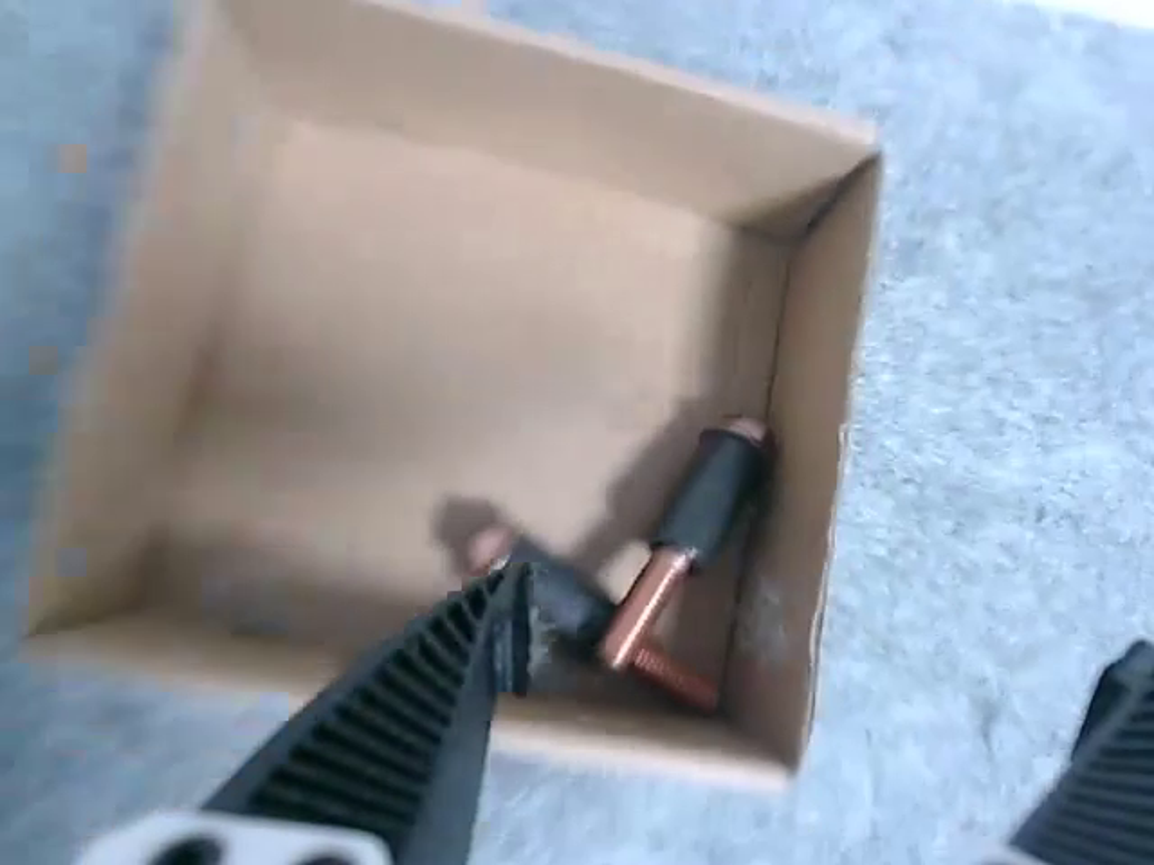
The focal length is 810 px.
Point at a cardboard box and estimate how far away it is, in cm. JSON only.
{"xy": [455, 269], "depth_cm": 22.2}
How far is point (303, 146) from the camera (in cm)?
22.0
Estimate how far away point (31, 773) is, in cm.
18.9
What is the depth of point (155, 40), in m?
0.22
